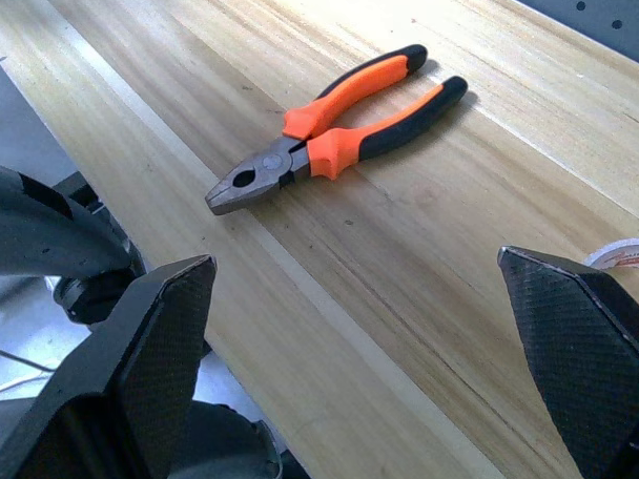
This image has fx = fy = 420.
**Point to the pliers, then give the depth in millimeters.**
(x=336, y=130), 211 millimeters

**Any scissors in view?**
no

